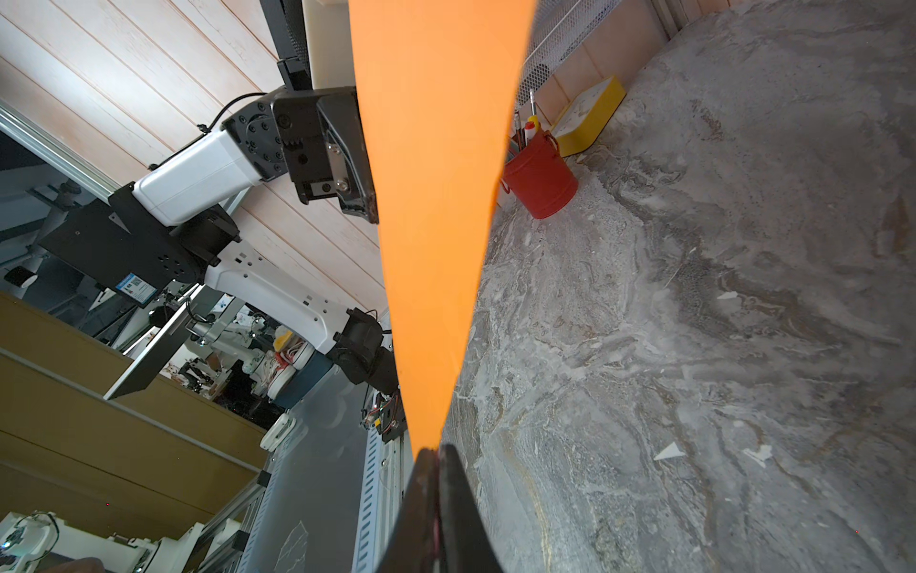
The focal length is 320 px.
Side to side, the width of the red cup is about 11.3 centimetres.
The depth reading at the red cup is 51.7 centimetres.
